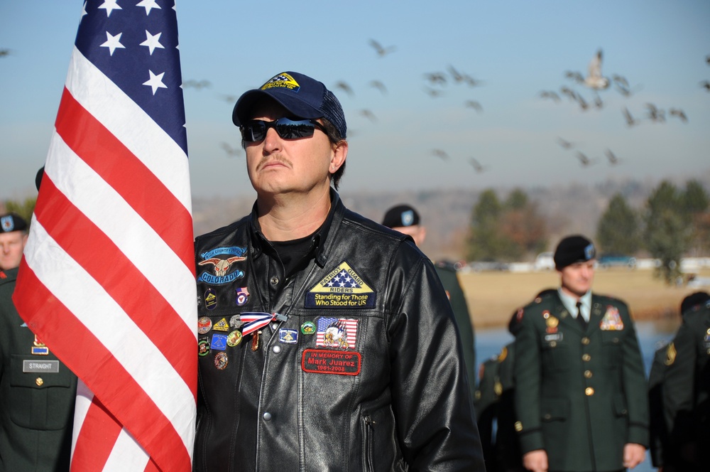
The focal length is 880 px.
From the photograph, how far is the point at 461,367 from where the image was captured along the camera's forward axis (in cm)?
299

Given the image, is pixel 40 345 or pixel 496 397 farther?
pixel 496 397

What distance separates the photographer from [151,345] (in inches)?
114

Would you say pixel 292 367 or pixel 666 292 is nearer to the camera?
pixel 292 367

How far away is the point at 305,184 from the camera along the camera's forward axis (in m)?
3.05

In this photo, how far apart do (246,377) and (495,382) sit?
6274 millimetres

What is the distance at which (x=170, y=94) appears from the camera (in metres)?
3.09

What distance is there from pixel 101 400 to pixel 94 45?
3.90 feet

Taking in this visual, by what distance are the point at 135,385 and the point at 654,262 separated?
52985 mm

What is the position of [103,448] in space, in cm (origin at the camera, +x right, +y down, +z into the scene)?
(-81, 68, 286)

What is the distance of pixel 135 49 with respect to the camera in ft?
9.96

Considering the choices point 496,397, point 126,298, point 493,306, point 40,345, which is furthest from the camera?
point 493,306

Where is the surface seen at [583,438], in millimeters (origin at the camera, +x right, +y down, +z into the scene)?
(1835, 1619, 7090)

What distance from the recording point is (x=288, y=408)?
9.50ft

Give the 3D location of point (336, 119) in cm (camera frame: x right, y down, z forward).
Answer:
(-6, -42, 317)

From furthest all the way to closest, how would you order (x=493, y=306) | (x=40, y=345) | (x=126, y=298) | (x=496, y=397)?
(x=493, y=306)
(x=496, y=397)
(x=40, y=345)
(x=126, y=298)

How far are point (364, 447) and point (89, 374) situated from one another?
910 millimetres

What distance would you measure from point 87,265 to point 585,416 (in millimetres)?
5196

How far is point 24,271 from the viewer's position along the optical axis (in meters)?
2.93

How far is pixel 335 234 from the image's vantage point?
3.18m

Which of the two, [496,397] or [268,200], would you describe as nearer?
[268,200]

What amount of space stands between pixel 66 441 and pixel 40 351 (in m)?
0.54

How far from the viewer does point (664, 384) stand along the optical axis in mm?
7172
